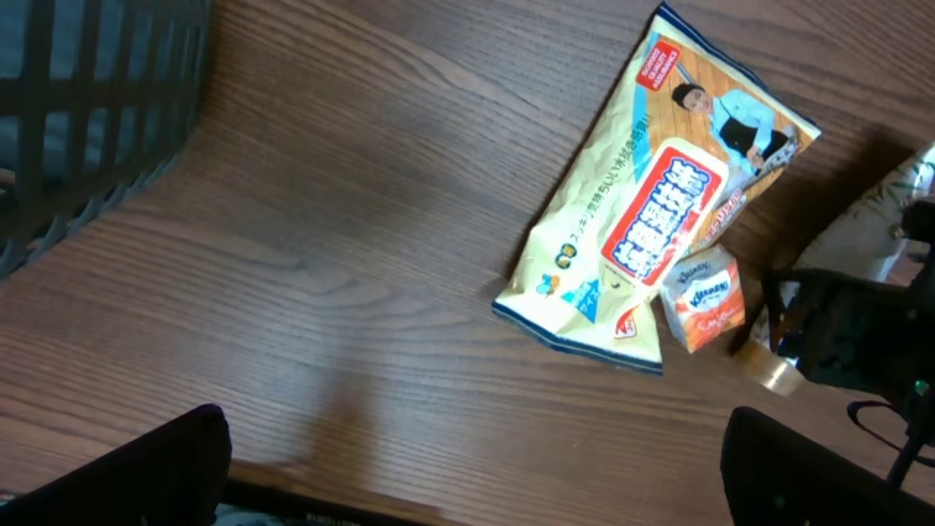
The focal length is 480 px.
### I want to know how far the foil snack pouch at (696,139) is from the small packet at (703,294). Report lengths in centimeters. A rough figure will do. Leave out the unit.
11

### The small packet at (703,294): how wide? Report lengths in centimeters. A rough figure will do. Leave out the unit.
6

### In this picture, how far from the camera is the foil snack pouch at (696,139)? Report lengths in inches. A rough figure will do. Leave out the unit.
13

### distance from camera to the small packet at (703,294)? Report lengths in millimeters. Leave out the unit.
341

